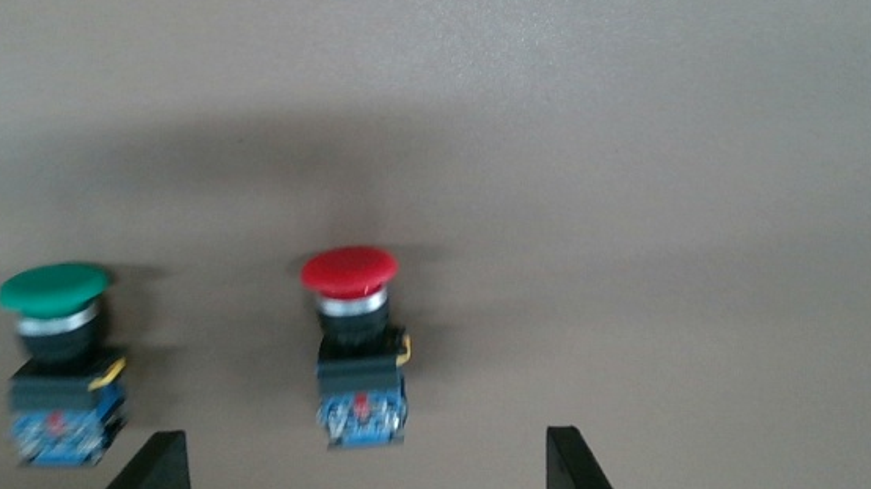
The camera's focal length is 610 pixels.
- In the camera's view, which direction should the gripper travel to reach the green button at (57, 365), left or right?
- left
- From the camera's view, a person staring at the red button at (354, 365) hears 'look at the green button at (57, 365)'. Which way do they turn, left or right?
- left
